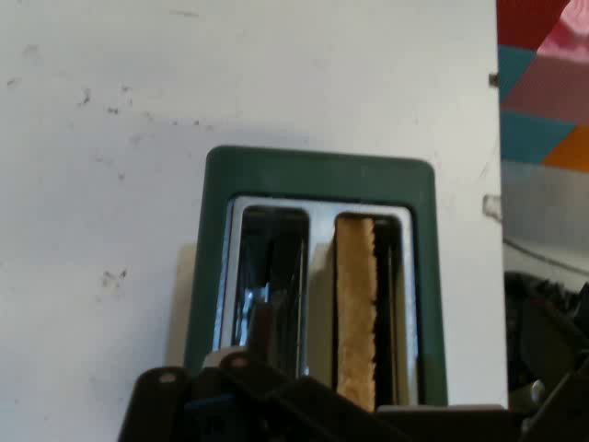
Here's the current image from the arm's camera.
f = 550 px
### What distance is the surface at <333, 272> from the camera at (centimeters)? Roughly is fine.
Approximately 28 centimeters.

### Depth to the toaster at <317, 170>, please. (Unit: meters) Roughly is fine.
0.30 meters, roughly.

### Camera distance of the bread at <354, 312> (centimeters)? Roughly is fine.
Roughly 22 centimeters.

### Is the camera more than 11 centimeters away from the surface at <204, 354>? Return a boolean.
True

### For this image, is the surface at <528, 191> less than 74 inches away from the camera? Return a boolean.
True

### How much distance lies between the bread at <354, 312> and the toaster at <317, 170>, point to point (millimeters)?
It comes to 103 millimeters.

